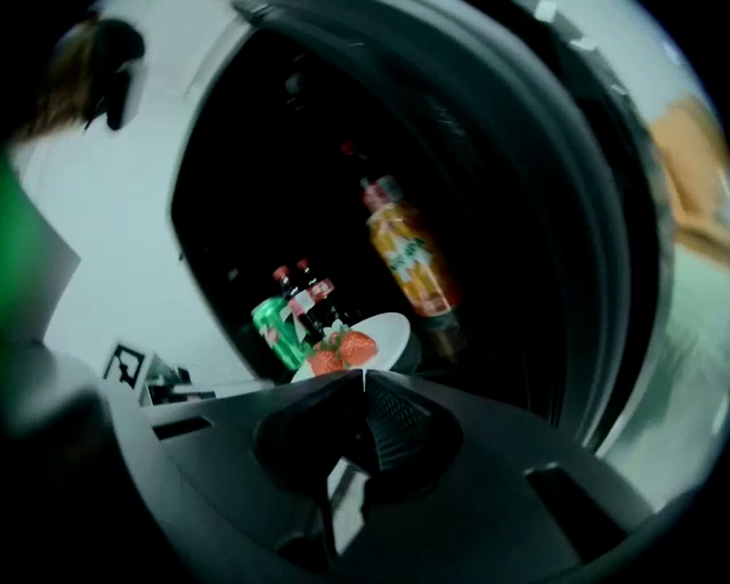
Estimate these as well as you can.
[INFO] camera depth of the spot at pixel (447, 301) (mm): 147
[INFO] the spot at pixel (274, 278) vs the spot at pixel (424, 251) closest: spot at pixel (424, 251)
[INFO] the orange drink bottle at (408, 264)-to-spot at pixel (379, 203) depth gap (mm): 49
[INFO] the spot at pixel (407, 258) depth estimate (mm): 147
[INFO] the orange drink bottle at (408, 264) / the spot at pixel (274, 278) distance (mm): 253
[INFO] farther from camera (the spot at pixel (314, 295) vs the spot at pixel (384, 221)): spot at pixel (314, 295)
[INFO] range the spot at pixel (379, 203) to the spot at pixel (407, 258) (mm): 95
